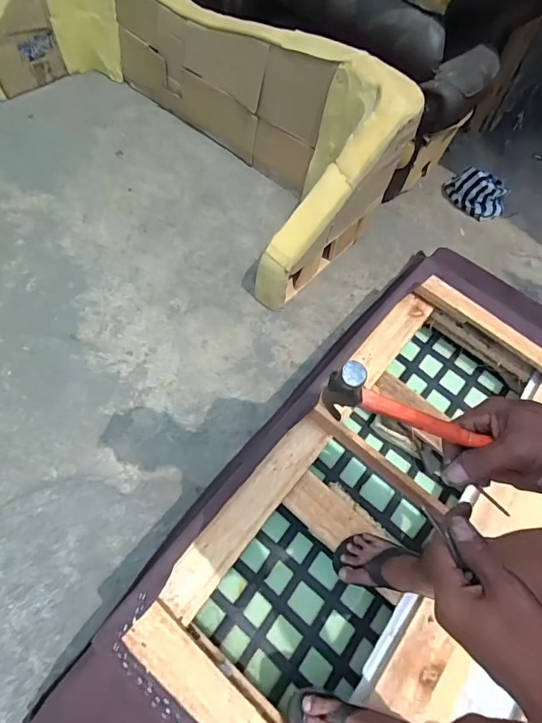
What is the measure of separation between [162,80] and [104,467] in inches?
62.28

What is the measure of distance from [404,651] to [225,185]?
167.1 cm

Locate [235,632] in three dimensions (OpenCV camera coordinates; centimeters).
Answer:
(-8.2, 63.5, 108.3)

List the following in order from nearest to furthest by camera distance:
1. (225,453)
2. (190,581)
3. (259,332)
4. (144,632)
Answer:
1. (144,632)
2. (190,581)
3. (225,453)
4. (259,332)

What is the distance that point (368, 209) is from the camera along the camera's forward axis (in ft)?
5.291

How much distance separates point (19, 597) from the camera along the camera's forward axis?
45.41 inches

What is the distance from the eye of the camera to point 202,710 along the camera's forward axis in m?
0.860

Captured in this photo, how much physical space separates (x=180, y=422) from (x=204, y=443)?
100 mm

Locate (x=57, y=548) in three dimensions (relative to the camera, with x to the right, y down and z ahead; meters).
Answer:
(-0.565, 0.491, 1.209)

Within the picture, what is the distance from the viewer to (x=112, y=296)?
1.537 meters

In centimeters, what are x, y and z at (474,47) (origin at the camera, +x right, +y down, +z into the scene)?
(81.7, -125.8, 161.9)

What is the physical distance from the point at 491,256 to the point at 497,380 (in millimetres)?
672

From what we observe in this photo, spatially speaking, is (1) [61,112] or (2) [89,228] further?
(1) [61,112]

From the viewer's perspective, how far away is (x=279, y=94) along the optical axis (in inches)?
60.14

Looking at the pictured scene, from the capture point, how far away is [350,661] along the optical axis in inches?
42.75

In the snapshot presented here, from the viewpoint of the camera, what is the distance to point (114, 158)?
175.8cm

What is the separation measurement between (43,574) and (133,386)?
1.779 feet

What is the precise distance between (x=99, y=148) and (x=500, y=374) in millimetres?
1763

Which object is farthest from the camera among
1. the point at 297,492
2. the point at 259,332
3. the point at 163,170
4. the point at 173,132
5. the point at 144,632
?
the point at 173,132

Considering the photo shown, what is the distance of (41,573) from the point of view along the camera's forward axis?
1.181 metres

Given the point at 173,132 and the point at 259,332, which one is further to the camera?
the point at 173,132

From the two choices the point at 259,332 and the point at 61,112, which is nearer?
the point at 259,332

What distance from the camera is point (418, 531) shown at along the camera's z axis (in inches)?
47.56
